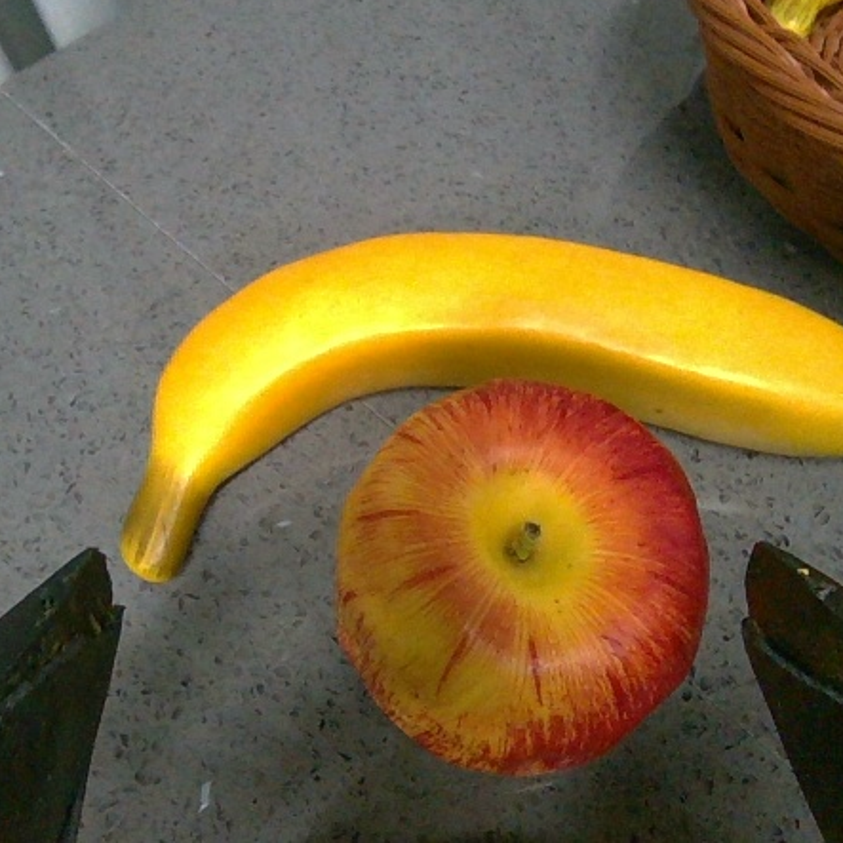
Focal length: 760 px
**Question:** How far does the TCP still need to travel forward to reach the level of the red-yellow apple?
**Answer:** About 0.020 metres

**Question:** Can you see if the red-yellow apple is left of the fingertips? Answer yes or no.
**Answer:** No

**Question:** How far is the long curved yellow banana near (706, 356) laterally from where the fingertips are?
**Answer:** 0.075 metres right

**Question:** How much more must the gripper move forward for its fingers to be level with the long curved yellow banana near (706, 356)?
**Answer:** About 0.079 metres

